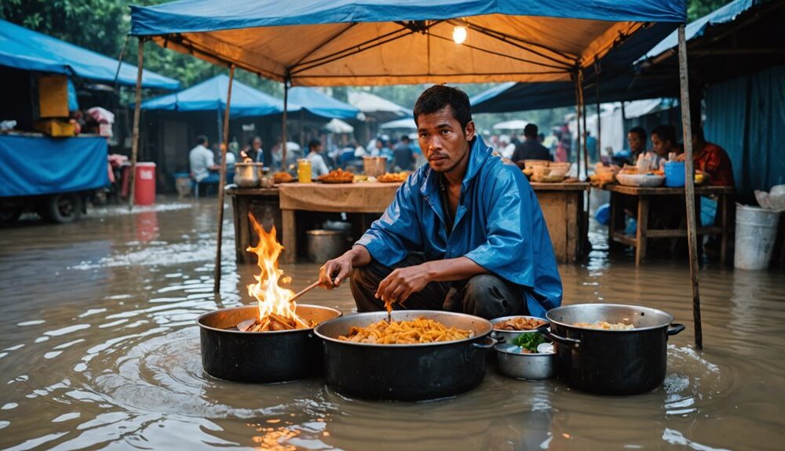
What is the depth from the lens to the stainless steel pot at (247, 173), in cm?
787.9
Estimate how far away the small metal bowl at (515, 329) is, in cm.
361.3
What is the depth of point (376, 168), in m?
9.086
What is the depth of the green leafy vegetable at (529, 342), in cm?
359.6
